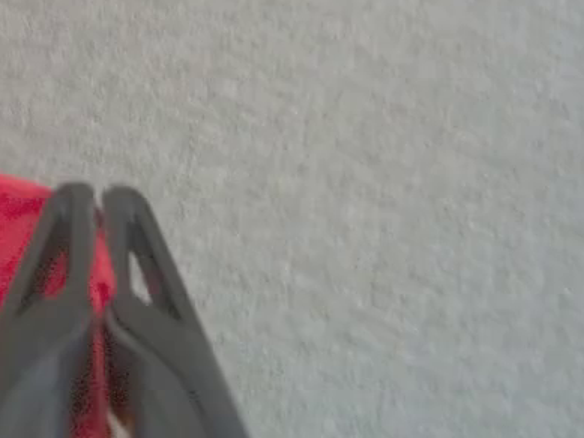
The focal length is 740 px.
What's the depth of the point at <311, 266> in this frame in cm?
Answer:
18.3
I'd like the distance from the camera to the point at <488, 167>. Answer in cm.
Answer:
21.2
The point at <275, 144> is how far from the point at <275, 372> in cm?
Answer:
5.3
Please verify whether the lens is less than 8.4 cm from the point at <275, 372>. (yes/no)
Answer:
no
which one is more distant the point at <479, 56> or the point at <275, 144>
Answer:
point at <479, 56>
Give the depth of the point at <138, 81> relative to the camera. Answer in cm.
Answer:
17.5
Camera distance of the point at <149, 111> in cm?
Answer:
17.4
